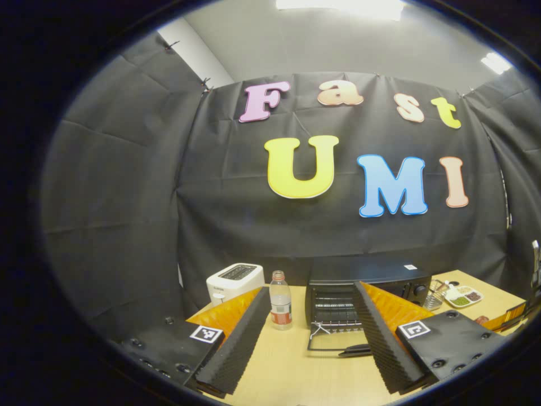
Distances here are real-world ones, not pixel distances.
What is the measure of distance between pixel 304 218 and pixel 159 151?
0.85 meters

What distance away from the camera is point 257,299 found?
11.7cm

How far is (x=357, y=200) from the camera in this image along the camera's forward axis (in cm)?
74.4

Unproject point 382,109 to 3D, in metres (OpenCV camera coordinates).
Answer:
(0.602, -0.622, 0.752)

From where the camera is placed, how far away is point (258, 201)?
0.85 m

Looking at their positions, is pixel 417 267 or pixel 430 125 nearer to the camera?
pixel 417 267

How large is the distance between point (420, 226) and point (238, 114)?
47.87 inches

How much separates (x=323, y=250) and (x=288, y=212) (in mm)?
250

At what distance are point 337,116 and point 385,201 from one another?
1.855ft

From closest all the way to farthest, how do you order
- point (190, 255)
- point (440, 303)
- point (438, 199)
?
1. point (440, 303)
2. point (438, 199)
3. point (190, 255)

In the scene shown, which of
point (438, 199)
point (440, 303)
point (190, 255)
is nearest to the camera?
point (440, 303)

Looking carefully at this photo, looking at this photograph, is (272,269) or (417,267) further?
(272,269)

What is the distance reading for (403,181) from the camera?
0.69 m

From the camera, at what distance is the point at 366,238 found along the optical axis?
71.5 cm

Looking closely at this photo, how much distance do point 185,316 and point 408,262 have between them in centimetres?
115.4

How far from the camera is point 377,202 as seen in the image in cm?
71.7

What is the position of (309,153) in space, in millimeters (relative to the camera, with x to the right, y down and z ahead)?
(182, -273, 829)

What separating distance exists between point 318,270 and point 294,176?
0.50 meters

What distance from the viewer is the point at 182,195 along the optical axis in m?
0.94

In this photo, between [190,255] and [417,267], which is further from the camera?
[190,255]

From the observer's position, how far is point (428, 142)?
656 millimetres

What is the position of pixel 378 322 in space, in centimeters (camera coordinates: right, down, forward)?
(5.5, 7.6, 6.5)

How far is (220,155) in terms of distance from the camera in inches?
36.52
